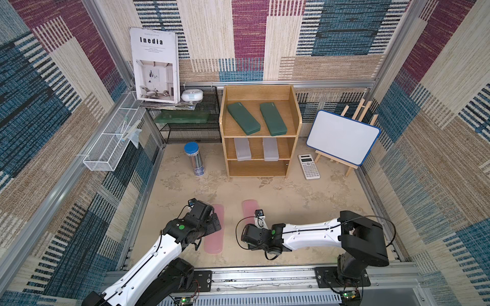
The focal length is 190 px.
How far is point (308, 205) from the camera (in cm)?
95.3
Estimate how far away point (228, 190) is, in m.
1.015
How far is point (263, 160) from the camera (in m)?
0.910
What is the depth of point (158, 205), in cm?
95.9
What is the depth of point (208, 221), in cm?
73.1
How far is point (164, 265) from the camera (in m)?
0.505
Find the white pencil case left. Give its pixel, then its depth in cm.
(243, 149), 93.3 cm
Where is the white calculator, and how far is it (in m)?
(309, 167), 1.076 m
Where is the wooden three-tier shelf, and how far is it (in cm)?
(256, 125), 81.8 cm
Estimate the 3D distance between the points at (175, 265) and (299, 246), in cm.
42.0
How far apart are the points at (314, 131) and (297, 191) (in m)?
0.331
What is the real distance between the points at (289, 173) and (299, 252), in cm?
38.8
